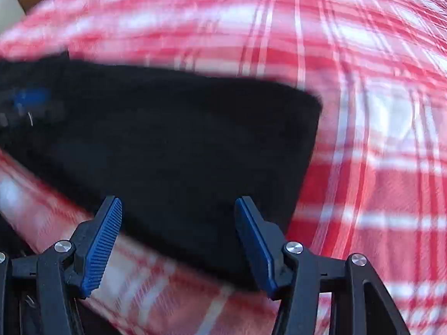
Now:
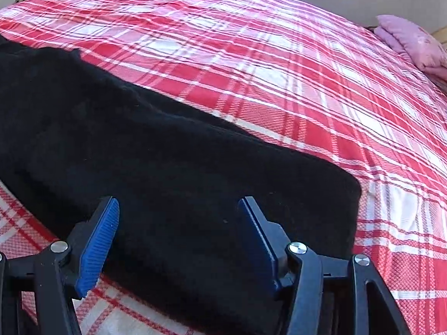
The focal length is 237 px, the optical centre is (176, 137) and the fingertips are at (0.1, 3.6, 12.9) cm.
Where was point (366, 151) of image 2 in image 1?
[342, 62]
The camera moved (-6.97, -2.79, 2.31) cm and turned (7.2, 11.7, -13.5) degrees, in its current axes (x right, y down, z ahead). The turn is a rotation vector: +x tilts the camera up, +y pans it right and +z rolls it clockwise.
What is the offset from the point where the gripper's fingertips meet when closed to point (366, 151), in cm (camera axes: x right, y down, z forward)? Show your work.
Same point in image 1: (342, 62)
Lens distortion: too large to triangulate
Depth by eye ≈ 19.0 cm
Right of the camera ≈ 20.1 cm
Down from the camera ≈ 1.5 cm
From the fingertips = (right, down, depth) − fingertips = (20.1, 1.5, 19.0) − (0.1, 3.6, 12.9) = (20.0, -2.1, 6.1) cm
Would the fingertips close on that exact spot? no
